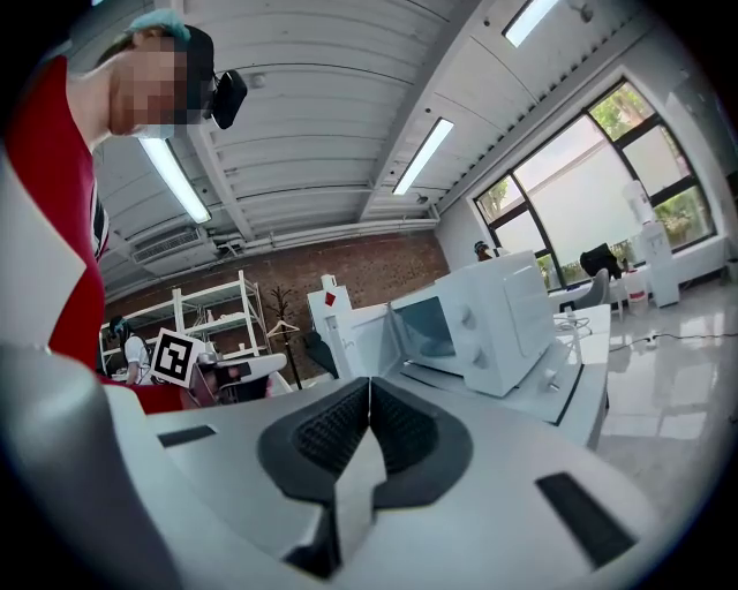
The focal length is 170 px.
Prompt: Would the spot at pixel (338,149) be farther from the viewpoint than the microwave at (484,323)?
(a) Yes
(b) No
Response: (a) Yes

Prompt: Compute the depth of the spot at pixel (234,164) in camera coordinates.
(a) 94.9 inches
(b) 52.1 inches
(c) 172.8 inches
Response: (b) 52.1 inches

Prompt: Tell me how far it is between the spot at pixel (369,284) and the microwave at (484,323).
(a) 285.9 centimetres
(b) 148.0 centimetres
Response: (a) 285.9 centimetres

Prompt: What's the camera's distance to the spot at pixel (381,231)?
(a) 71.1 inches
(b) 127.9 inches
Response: (b) 127.9 inches

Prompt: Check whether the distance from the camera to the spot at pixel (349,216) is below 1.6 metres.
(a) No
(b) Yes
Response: (a) No

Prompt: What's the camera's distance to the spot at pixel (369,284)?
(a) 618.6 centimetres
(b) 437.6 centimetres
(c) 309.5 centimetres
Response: (c) 309.5 centimetres

